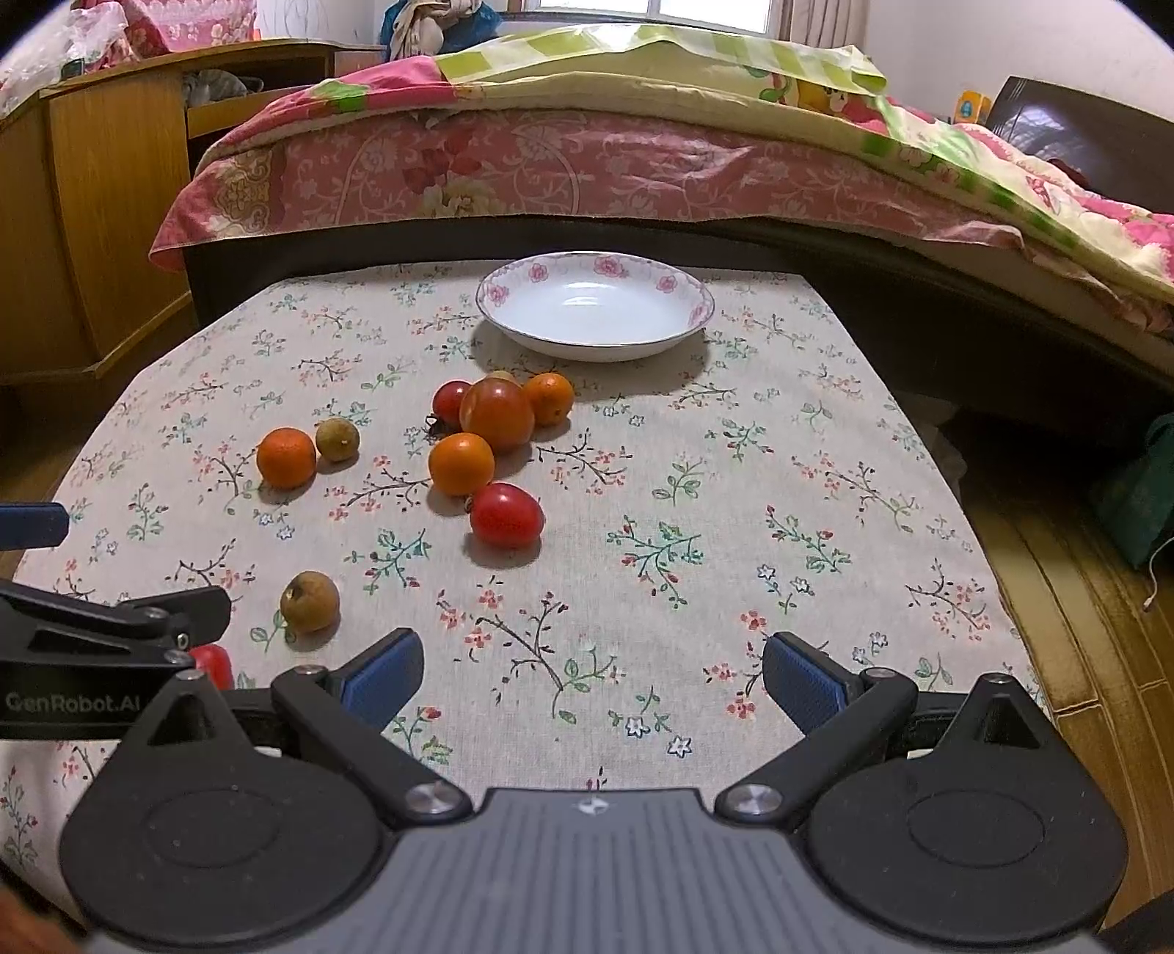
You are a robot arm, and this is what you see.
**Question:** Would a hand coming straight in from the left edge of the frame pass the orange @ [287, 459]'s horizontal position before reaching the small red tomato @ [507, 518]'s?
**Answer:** yes

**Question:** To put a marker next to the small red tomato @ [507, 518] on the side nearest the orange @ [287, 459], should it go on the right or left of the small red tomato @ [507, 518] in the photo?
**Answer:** left

